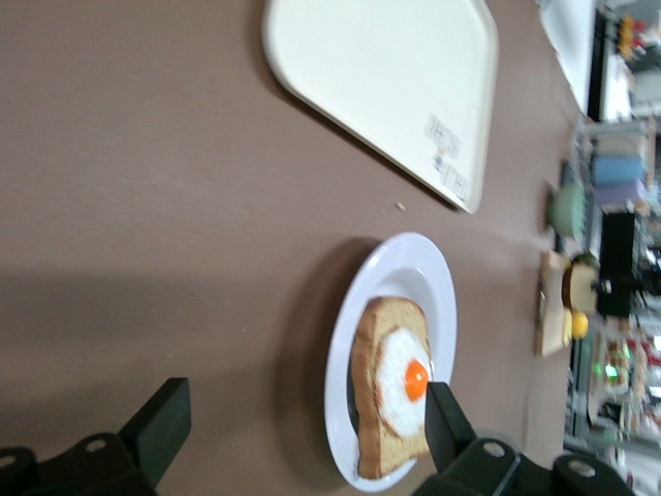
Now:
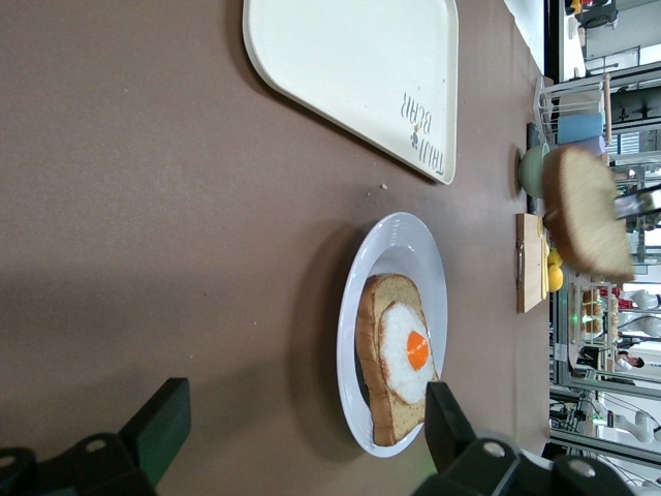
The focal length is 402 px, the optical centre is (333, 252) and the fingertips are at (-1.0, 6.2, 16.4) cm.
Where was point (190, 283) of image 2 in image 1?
[179, 281]
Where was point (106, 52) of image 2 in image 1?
[117, 36]
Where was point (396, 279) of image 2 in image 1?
[402, 303]
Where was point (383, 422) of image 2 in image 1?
[371, 453]
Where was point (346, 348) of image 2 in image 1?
[338, 368]
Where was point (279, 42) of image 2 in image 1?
[301, 47]
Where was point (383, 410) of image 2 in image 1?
[372, 440]
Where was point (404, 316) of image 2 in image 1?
[406, 343]
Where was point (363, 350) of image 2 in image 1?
[357, 373]
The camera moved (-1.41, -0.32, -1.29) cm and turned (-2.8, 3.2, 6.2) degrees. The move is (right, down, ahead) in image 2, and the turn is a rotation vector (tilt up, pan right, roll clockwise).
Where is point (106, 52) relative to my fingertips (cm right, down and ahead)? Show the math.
Match in image 1: (117, 36)
Lens distortion: small
Corrected for the turn = (117, 36) rotated by (2.8, -3.2, -6.2) degrees = (56, 30)
Disparity in x = 56 - 106 = -50 px
Pixels from centre = 56 - 333 = -277 px
Depth = (focal length · move right - pixels from centre · move ahead) / disparity = (402 · (-1.41) - (-277) · (-1.29)) / (-50) = (-566.82 - 357.33) / (-50) = -924.15 / (-50) = 18.5 cm
Right of the camera ≈ -10.6 cm
Down from the camera ≈ -9.3 cm
Offset = (right, down, depth) - fingertips = (-10.6, -9.3, 18.5) - (-1.0, 6.2, 16.4) = (-9.6, -15.5, 2.1) cm
If I closed now, would that point be between the fingertips? no
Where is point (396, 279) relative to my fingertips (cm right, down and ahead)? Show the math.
Match in image 1: (402, 303)
Lens distortion: small
Corrected for the turn = (402, 303) rotated by (2.8, -3.2, -6.2) degrees = (383, 276)
Disparity in x = 383 - 396 = -13 px
Pixels from centre = 383 - 333 = 50 px
Depth = (focal length · move right - pixels from centre · move ahead) / disparity = (402 · (-1.41) - 50 · (-1.29)) / (-13) = (-566.82 - (-64.5)) / (-13) = -502.32 / (-13) = 38.6 cm
Right of the camera = (x - centre x) · depth / focal length = (396 - 333) · 38.6 / 402 = 6.0 cm
Down from the camera = (y - centre y) · depth / focal length = (279 - 252) · 38.6 / 402 = 2.6 cm
Offset = (right, down, depth) - fingertips = (6.0, 2.6, 38.6) - (-1.0, 6.2, 16.4) = (7.0, -3.6, 22.2) cm
If I closed now, would that point be between the fingertips? no
